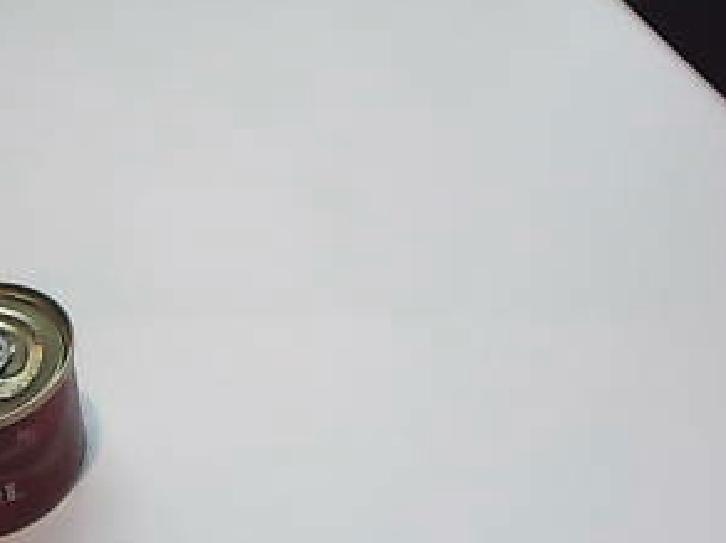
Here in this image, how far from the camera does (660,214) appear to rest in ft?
1.27

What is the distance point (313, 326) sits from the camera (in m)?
0.34

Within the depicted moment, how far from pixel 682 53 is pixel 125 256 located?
9.89 inches

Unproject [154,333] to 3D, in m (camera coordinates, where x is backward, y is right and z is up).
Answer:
(-0.331, -0.061, -0.019)

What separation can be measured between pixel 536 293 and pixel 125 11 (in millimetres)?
255

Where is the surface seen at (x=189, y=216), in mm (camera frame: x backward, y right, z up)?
(-377, -58, 18)

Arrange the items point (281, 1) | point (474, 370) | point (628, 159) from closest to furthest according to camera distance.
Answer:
point (474, 370) < point (628, 159) < point (281, 1)

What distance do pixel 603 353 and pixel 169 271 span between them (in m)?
0.13

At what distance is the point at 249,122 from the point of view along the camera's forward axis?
42.8cm

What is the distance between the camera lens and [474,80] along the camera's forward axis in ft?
1.50

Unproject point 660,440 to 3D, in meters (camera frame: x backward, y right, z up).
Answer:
(-0.307, 0.075, -0.042)

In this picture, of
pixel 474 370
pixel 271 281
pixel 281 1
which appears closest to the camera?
pixel 474 370

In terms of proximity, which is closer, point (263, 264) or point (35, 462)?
point (35, 462)

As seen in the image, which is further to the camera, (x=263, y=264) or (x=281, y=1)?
(x=281, y=1)

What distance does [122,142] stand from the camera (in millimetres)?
414

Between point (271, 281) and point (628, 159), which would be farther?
point (628, 159)

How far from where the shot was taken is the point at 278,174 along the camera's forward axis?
40.0 cm

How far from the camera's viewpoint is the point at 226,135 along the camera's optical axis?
421 mm

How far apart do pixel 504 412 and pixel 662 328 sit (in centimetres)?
6.1

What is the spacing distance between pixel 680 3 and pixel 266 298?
0.882 feet

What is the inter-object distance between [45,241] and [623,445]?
0.19 meters

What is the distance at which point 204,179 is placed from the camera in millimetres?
396

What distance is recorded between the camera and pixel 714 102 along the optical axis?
0.45m
